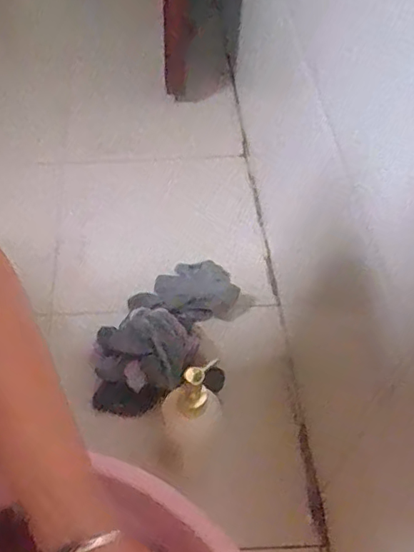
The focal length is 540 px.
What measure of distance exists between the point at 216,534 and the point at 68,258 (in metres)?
0.467

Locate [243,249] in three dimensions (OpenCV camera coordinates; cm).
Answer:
(5.1, -3.5, 77.9)

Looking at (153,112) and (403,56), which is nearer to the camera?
(403,56)

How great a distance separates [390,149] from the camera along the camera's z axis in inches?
24.29

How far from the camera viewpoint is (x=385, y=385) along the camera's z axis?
23.76 inches

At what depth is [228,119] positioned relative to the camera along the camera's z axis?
3.030ft

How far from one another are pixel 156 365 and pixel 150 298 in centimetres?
13.1

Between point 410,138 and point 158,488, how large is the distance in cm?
42.2

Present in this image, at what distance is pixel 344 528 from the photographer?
581 mm

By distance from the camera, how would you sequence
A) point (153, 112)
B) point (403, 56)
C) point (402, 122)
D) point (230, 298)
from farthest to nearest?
1. point (153, 112)
2. point (230, 298)
3. point (402, 122)
4. point (403, 56)

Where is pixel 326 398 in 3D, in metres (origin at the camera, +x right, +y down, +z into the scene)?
(0.140, 0.146, 0.635)

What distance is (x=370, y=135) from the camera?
2.057 feet

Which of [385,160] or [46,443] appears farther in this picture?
[385,160]

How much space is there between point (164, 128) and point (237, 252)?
0.921 ft

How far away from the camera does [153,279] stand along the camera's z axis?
0.728 m

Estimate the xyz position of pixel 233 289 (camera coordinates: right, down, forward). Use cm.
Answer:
(3.2, 1.9, 69.5)

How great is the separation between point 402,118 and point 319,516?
40.2cm

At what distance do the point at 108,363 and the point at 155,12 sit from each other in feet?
1.859

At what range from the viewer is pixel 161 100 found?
0.928 meters

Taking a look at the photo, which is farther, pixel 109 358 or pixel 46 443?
pixel 109 358

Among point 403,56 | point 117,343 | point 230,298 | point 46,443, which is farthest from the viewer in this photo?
point 230,298

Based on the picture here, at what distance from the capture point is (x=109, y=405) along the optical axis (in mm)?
600

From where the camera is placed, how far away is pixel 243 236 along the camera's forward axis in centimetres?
80.2
